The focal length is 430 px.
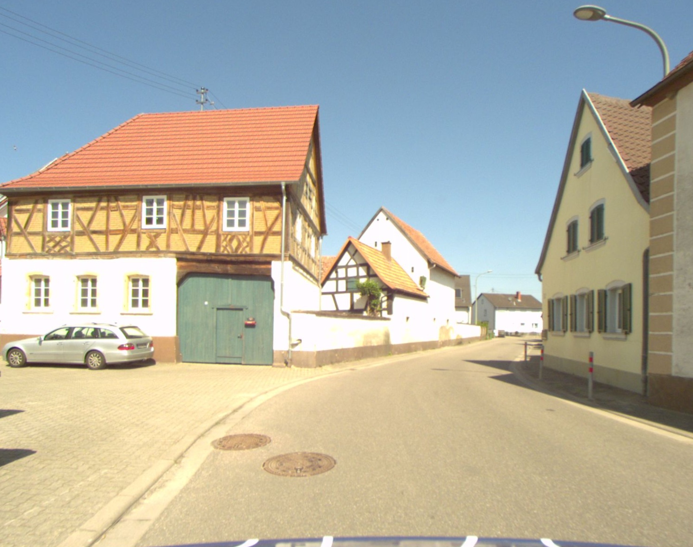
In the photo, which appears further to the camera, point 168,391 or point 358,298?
point 358,298

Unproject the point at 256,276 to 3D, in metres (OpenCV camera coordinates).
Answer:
(-3.29, 0.15, 15.13)

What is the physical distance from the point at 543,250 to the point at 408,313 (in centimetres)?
852

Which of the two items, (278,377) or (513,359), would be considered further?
(513,359)

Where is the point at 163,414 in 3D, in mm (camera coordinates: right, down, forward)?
(-3316, 2532, 7233)

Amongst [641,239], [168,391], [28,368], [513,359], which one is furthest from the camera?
[513,359]

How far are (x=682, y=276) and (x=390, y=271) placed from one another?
58.0 ft

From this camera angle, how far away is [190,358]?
1512cm

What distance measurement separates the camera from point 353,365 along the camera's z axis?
54.7 ft

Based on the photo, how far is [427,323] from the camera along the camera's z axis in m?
27.2

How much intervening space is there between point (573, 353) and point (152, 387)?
42.1 ft

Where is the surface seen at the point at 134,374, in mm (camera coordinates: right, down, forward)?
(-6594, 3141, 12570)

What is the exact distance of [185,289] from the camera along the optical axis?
1541 centimetres

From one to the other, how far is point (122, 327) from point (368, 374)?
30.0 feet

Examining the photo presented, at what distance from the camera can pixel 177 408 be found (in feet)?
25.4

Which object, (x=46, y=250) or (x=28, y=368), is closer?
(x=28, y=368)

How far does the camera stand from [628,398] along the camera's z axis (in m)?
9.74

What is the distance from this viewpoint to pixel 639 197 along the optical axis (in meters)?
10.5

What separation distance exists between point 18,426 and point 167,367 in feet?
28.1

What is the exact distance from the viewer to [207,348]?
15.1 m

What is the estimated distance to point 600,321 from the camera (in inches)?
477

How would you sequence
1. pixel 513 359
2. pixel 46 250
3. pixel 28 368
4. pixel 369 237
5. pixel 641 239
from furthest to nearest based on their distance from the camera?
1. pixel 369 237
2. pixel 513 359
3. pixel 46 250
4. pixel 28 368
5. pixel 641 239

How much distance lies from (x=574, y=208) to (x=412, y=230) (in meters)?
18.8
